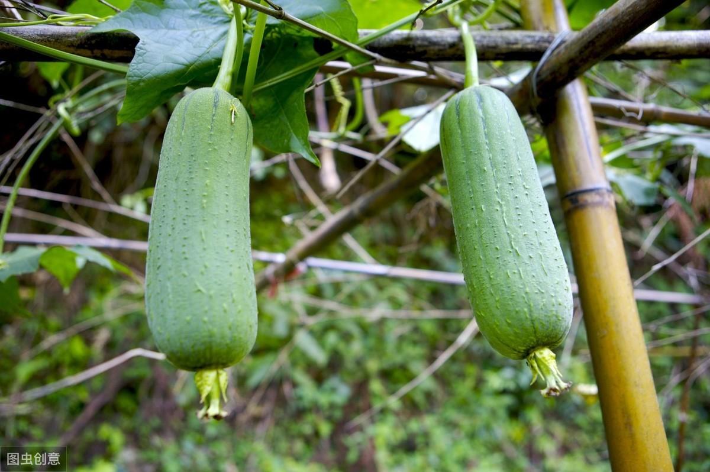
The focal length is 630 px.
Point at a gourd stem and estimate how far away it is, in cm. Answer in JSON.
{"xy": [238, 46], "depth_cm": 47.1}
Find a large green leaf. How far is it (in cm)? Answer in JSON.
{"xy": [284, 99], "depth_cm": 53.3}
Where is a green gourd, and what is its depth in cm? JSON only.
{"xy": [202, 243], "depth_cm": 40.1}
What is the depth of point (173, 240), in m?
0.402
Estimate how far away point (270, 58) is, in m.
0.530
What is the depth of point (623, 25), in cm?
45.7
